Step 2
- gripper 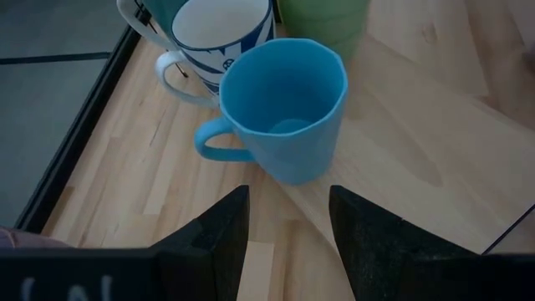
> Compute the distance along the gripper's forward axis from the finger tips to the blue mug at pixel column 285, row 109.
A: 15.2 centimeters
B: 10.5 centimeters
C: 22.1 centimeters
A
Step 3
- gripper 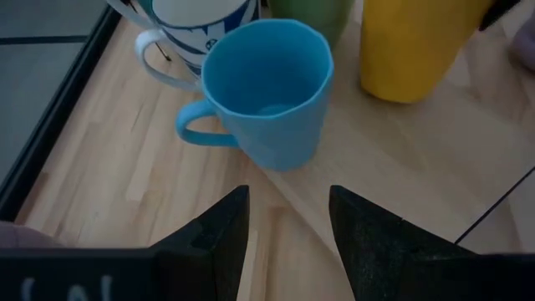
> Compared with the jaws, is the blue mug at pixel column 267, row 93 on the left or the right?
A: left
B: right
A
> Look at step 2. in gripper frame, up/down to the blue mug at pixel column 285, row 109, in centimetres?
up 0.8 centimeters
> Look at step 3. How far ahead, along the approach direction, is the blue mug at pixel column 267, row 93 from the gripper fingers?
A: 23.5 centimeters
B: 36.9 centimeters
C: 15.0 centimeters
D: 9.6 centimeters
C
